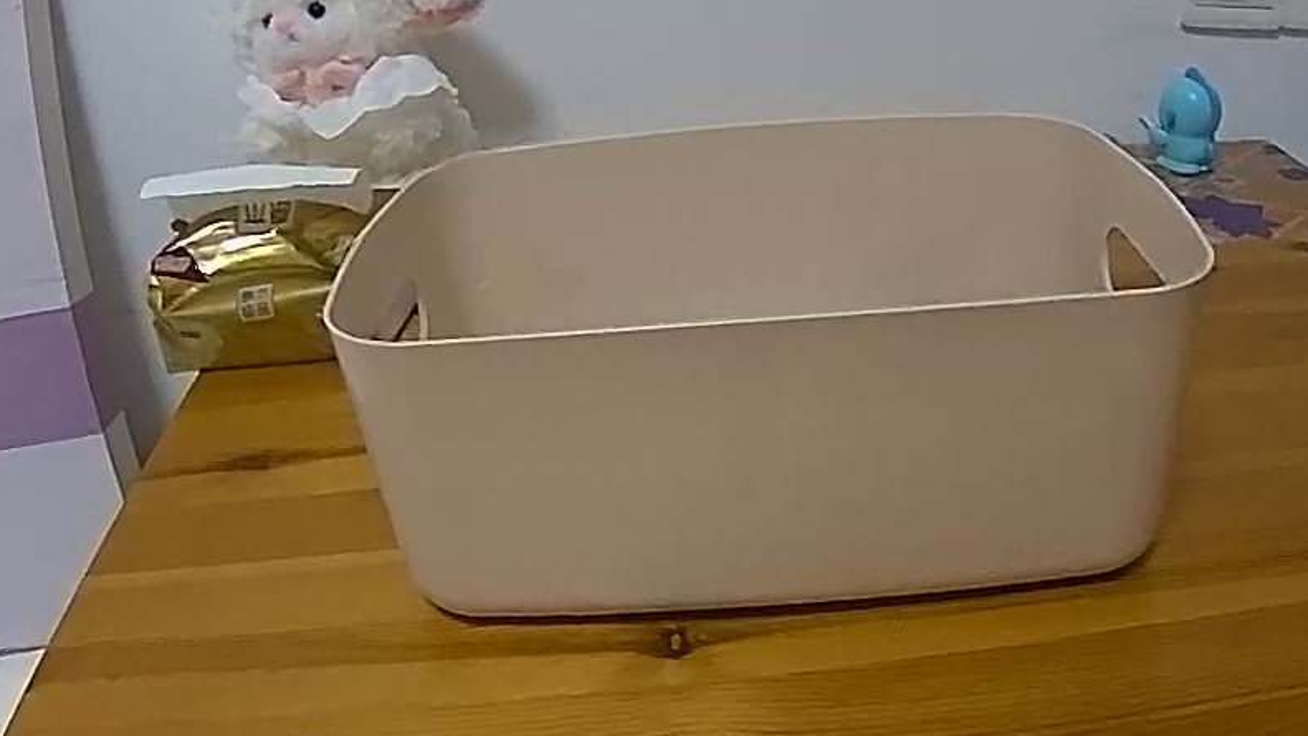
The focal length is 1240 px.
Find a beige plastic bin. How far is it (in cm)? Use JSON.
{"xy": [771, 414], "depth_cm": 36.7}
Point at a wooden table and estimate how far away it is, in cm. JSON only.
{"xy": [835, 716], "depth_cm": 38.1}
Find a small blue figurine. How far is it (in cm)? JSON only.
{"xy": [1184, 116], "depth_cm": 76.3}
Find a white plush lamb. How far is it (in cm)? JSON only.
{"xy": [358, 58], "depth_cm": 67.8}
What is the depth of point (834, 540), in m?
0.396
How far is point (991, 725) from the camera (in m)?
0.370
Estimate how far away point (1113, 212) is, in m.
0.473
